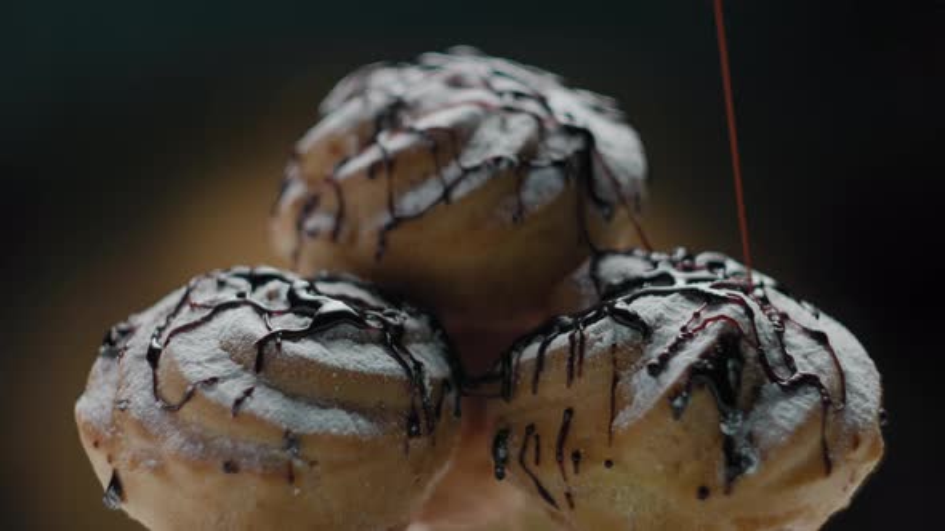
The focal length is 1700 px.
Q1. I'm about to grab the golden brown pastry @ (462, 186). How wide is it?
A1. ~5.7 cm

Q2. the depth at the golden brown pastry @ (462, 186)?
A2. ~26.4 cm

